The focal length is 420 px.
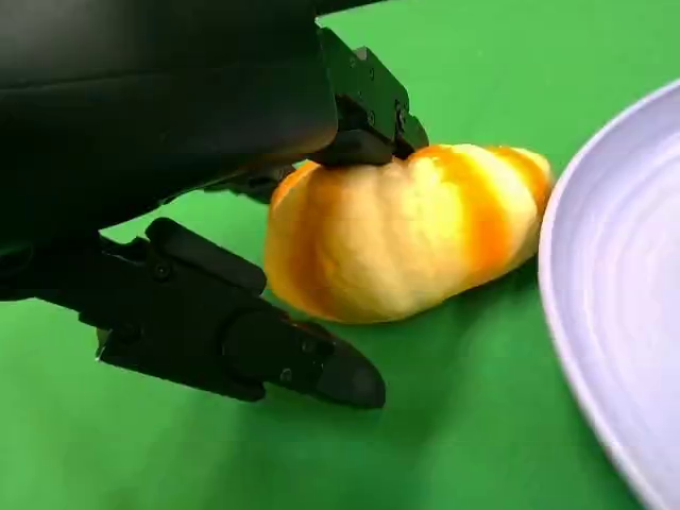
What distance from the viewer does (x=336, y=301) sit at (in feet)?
0.45

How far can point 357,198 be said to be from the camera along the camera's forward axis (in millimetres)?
126

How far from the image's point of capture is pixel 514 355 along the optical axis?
12.8 centimetres

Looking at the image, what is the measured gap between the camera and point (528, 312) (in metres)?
0.14

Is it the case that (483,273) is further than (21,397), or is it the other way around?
(21,397)

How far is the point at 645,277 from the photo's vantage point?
0.12m

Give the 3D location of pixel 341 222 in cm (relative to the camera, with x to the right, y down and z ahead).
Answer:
(-0.1, -1.0, 12.7)

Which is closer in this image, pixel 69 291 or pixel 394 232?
pixel 69 291

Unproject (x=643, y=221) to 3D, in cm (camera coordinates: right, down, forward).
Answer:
(9.9, -1.2, 13.8)

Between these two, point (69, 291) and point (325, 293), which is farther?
point (325, 293)

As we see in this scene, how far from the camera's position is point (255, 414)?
5.66 inches

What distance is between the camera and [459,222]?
0.13m

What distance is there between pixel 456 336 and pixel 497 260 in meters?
0.03

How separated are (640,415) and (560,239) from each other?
0.170 ft

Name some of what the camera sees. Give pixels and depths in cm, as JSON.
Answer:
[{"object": "bread", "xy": [414, 228], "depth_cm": 12.5}]

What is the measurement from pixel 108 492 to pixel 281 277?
0.10 m

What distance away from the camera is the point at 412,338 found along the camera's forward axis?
0.474 feet

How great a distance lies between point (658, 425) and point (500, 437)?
0.04 metres
